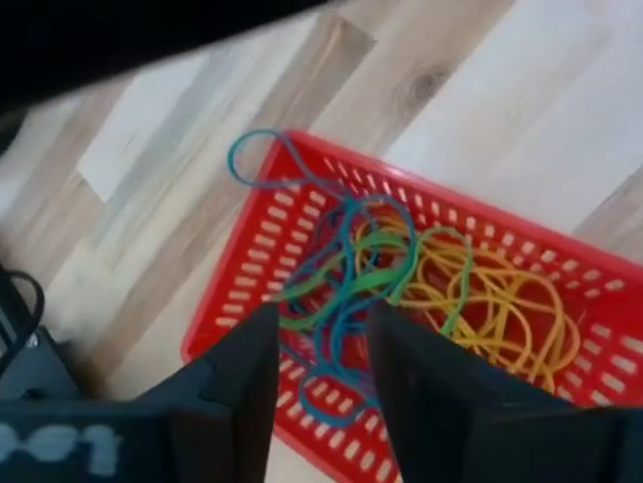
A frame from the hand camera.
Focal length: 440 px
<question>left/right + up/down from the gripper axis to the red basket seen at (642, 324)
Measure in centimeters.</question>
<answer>Shift 11.2 cm to the right and 2.0 cm down.</answer>
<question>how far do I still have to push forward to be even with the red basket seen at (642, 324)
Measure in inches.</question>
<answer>Roughly 1.3 in ahead of the tips.</answer>
